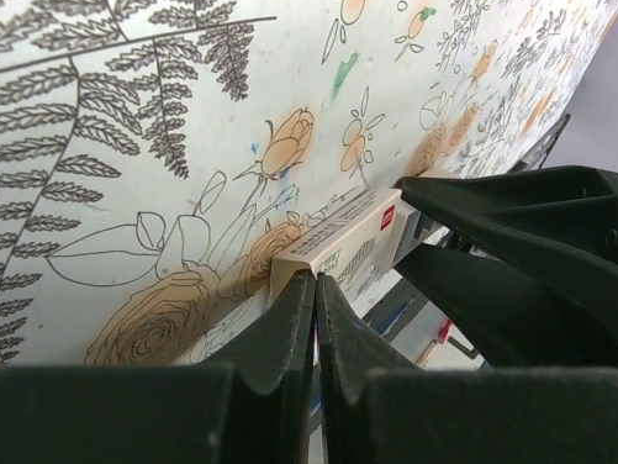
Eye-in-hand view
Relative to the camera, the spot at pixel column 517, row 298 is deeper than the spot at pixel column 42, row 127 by 13.9 cm.
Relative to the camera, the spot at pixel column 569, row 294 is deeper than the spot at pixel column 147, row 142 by 7.7 cm.
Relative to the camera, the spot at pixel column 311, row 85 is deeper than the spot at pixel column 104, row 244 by 2.6 cm.
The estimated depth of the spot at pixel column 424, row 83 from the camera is 17.1 cm.
